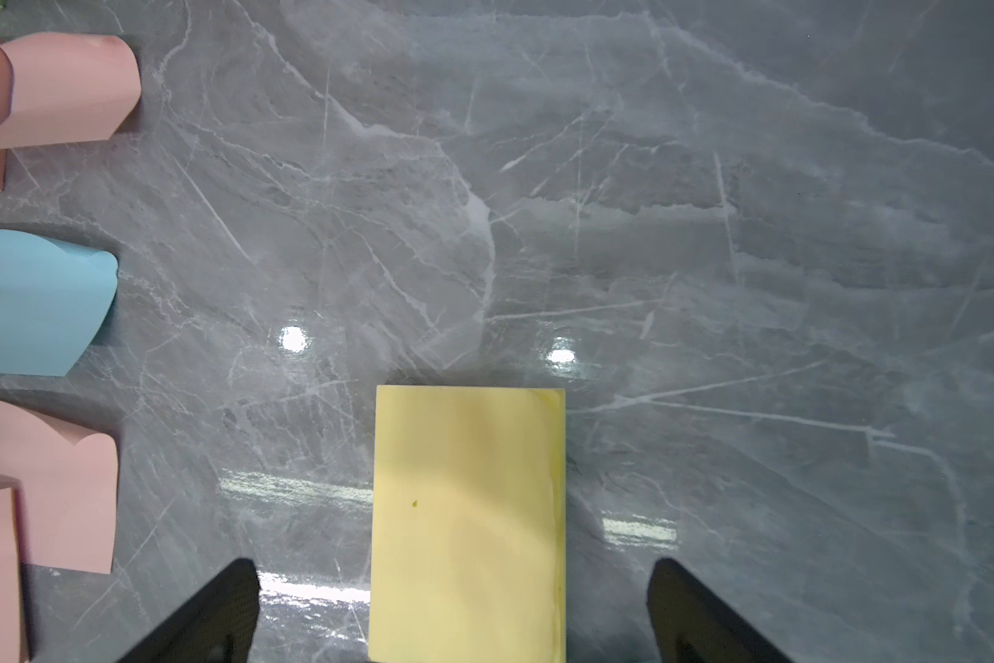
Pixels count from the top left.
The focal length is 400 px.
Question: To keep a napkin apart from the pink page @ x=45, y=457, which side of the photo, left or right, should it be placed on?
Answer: right

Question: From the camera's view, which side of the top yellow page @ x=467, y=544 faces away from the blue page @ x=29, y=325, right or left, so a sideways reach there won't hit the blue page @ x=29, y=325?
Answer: right

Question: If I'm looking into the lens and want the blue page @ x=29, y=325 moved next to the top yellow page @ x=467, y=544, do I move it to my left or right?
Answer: left

